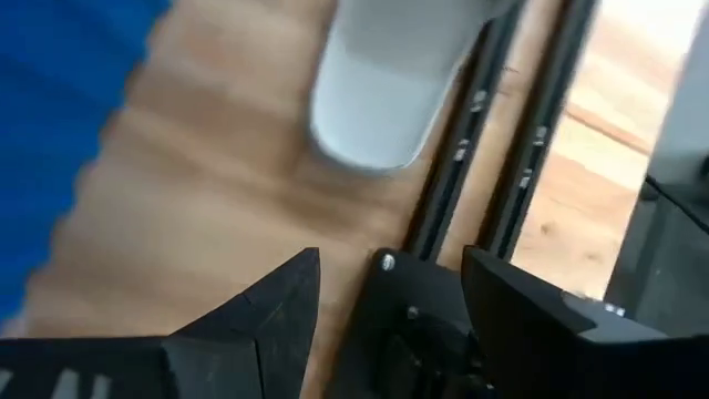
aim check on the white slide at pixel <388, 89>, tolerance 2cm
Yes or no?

no

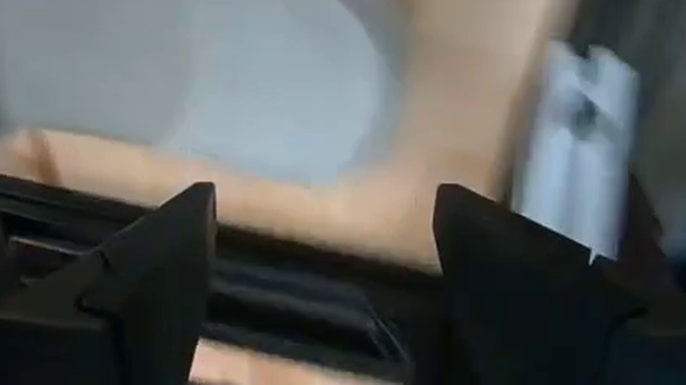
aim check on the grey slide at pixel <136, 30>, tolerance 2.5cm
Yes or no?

no

